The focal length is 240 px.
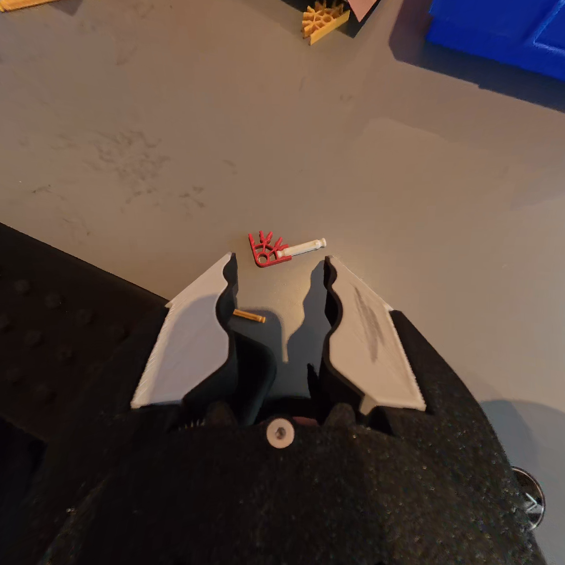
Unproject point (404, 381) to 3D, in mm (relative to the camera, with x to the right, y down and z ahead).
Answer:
(34, 28, 67)

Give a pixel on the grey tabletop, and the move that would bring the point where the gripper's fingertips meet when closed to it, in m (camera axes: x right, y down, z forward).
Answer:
[183,122], offset (-0.075, -0.106, 0.027)

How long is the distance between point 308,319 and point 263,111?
15.8 centimetres

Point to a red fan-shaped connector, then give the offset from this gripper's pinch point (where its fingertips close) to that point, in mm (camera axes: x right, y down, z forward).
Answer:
[266,253], offset (-11, -4, 6)

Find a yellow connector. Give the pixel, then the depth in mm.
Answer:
(324, 21), 181 mm

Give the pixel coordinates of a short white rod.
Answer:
(302,248)

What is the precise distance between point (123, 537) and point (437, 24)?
28.8 cm

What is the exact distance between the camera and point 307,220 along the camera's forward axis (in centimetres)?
16.6

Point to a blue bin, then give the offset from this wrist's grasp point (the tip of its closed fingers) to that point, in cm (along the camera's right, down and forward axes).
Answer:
(495, 42), offset (14.4, -14.8, 0.9)

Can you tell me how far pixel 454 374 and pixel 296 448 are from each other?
5.1 centimetres

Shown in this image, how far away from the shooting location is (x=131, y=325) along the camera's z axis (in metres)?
0.138

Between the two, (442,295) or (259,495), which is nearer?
(259,495)

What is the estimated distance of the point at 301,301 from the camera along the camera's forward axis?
0.518 feet

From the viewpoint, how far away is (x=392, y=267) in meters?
0.160

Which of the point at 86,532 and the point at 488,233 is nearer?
the point at 86,532

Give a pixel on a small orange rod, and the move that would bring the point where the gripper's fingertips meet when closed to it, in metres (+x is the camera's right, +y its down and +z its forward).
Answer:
(249, 315), offset (-0.022, 0.037, 0.001)

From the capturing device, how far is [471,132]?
17.2cm

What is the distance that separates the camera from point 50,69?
0.188 meters

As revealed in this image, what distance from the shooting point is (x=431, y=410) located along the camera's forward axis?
0.060 m

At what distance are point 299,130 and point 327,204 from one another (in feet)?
0.202

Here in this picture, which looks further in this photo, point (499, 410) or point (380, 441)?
point (499, 410)

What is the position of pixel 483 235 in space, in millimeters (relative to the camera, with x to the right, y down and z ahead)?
(136, -32, 161)

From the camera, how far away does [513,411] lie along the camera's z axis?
0.473 ft
